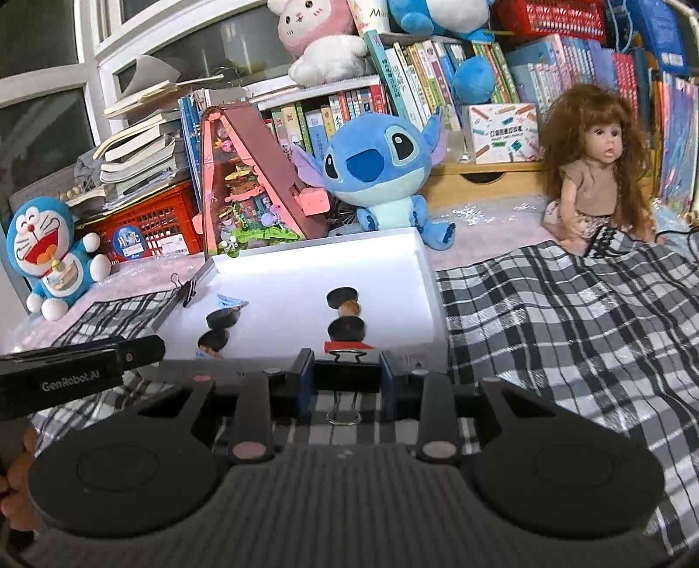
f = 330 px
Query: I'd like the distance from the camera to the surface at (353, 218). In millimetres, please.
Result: 535 millimeters.
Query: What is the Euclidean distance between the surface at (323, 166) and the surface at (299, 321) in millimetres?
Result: About 219 millimeters.
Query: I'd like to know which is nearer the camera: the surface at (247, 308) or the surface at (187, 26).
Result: Should be the surface at (247, 308).
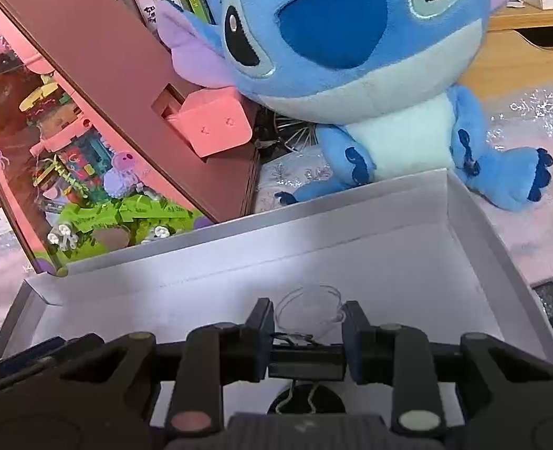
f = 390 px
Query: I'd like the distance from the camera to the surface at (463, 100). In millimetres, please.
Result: 187 millimeters.
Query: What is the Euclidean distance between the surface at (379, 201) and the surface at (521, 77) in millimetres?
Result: About 168 millimeters.
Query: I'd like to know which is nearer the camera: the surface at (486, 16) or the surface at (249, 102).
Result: Should be the surface at (486, 16).
